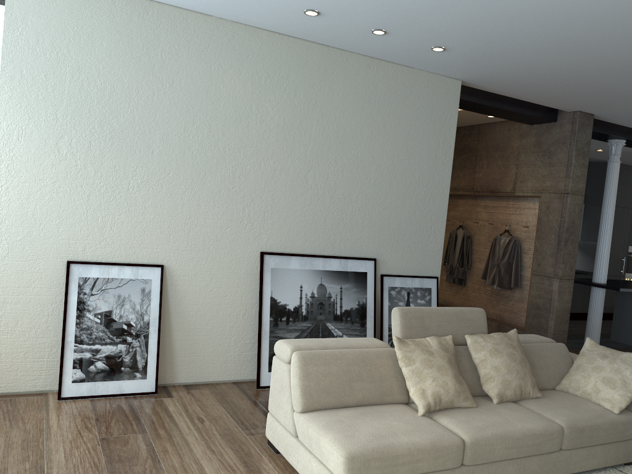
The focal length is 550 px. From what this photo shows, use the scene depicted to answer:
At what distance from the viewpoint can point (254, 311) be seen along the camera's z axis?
4742 mm

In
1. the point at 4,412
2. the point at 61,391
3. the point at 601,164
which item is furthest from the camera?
the point at 601,164

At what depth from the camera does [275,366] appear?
136 inches

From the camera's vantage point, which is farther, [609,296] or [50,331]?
[609,296]

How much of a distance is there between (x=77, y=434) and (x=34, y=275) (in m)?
1.22

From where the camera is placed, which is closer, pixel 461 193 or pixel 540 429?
pixel 540 429

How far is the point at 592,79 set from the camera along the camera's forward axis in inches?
200

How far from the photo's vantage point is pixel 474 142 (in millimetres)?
7854

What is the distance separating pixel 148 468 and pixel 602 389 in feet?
9.87

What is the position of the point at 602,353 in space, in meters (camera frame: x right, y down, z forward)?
(2.10, 0.86, 4.00)

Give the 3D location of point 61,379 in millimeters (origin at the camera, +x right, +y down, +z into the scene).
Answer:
(-1830, 1022, 3933)

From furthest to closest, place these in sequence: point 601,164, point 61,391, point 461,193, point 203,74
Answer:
point 601,164 → point 461,193 → point 203,74 → point 61,391

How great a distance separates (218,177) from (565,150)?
14.1 feet

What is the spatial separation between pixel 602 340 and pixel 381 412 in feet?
21.5

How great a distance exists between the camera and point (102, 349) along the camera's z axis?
408 centimetres

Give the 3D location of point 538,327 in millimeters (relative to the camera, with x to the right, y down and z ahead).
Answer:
(2709, 1101, 6664)

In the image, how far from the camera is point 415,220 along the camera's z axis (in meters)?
5.44

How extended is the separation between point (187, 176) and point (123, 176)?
49 centimetres

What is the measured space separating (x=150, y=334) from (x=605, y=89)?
4.81m

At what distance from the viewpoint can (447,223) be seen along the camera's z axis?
8.41 m

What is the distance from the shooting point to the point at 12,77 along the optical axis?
378cm

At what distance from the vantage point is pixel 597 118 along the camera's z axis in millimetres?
6664

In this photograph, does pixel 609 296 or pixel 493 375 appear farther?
pixel 609 296
